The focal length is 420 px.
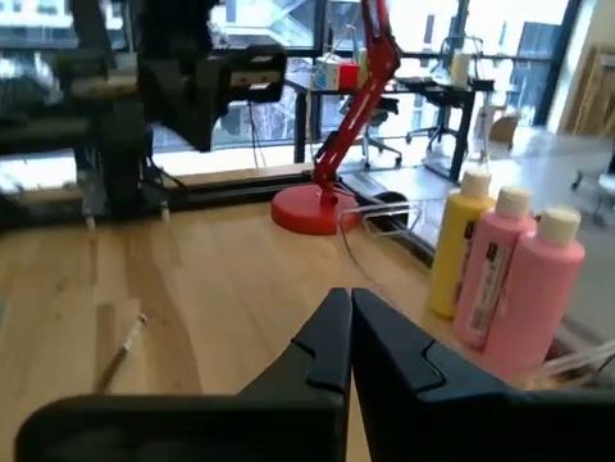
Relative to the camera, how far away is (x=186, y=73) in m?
0.340

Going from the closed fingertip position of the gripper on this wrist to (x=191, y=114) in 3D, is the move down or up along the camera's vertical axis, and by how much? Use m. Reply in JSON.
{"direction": "up", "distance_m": 0.107}

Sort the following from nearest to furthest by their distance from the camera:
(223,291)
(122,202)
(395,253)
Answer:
1. (223,291)
2. (395,253)
3. (122,202)

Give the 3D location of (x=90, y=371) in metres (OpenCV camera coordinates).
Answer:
(-0.195, 0.126, 0.375)

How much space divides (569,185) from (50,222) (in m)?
3.803

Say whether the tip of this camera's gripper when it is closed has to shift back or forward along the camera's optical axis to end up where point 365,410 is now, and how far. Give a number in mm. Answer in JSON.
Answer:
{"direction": "back", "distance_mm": 24}

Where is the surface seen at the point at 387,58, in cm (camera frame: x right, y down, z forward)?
(9.1, -19.5, 46.8)

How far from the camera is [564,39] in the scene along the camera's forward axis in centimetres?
456.5

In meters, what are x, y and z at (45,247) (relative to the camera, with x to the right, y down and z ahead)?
(-0.357, 0.022, 0.568)

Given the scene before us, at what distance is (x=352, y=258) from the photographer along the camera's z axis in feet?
1.885

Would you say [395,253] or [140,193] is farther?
[140,193]

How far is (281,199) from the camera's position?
0.683m

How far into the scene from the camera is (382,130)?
12.544ft

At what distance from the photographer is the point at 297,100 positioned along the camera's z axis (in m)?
2.737

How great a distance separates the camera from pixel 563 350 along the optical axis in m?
0.400

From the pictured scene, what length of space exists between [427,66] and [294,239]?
3753 millimetres

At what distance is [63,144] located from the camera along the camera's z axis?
0.857m

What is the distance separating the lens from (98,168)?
61.8cm

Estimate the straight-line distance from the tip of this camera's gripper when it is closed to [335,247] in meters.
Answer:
0.494

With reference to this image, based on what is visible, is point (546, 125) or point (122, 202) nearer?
point (122, 202)

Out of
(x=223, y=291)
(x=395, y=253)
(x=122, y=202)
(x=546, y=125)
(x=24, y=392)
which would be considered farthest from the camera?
(x=546, y=125)

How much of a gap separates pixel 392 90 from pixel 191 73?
8.105ft

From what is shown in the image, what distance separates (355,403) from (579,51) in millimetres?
5724

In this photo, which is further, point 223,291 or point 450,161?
point 450,161

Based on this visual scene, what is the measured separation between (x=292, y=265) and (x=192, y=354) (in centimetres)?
19.4

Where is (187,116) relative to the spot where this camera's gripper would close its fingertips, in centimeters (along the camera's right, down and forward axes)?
(-10.4, -10.6, 21.0)

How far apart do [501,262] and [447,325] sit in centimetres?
11.5
